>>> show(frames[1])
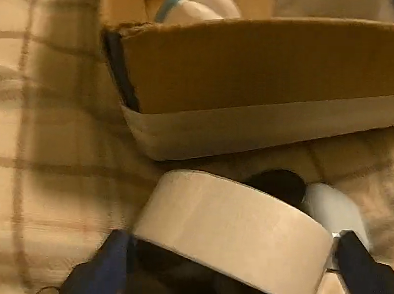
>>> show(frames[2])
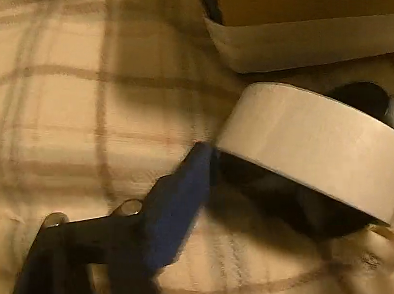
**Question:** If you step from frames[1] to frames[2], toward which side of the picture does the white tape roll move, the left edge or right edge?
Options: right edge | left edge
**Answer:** right edge

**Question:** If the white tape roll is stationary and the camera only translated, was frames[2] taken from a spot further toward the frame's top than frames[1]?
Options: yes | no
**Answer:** no

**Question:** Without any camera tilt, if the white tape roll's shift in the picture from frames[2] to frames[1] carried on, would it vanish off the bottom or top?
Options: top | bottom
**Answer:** bottom

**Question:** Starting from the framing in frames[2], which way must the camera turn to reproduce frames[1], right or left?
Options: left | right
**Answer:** right

